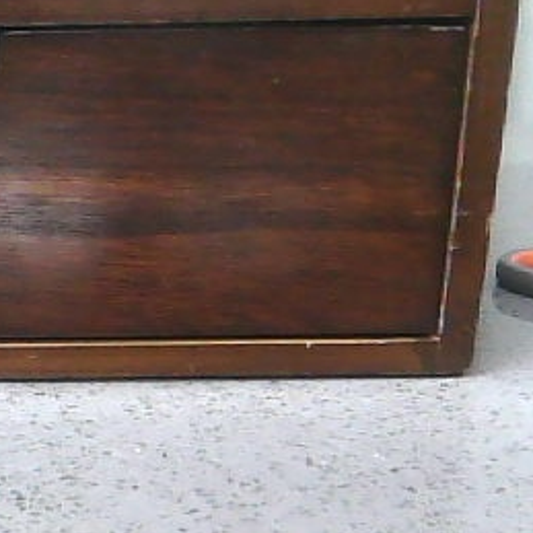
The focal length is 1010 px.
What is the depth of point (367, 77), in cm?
31.1
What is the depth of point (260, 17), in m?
0.303
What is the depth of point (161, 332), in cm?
34.3
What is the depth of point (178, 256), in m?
0.332
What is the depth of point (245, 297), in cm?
33.7
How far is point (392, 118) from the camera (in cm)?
31.5
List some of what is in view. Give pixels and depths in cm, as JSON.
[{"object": "dark wooden drawer cabinet", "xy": [274, 149], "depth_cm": 31.8}]
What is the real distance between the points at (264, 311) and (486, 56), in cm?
10.3
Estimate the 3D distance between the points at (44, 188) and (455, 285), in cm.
13.8
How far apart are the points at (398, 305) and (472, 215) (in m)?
0.037
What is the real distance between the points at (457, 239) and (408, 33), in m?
0.066
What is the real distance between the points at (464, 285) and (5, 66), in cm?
16.3
